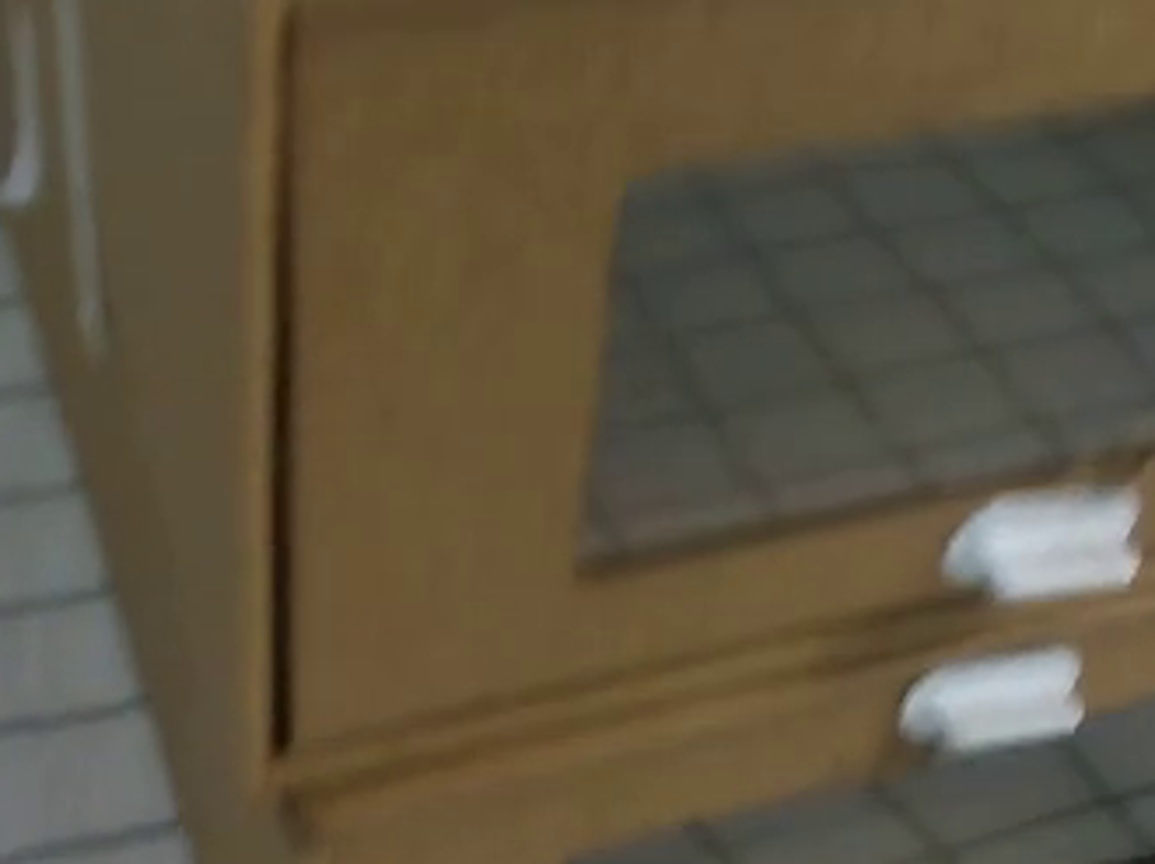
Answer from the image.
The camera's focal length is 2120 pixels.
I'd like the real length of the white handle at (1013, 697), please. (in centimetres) 3.5
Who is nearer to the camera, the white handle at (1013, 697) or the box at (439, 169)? box
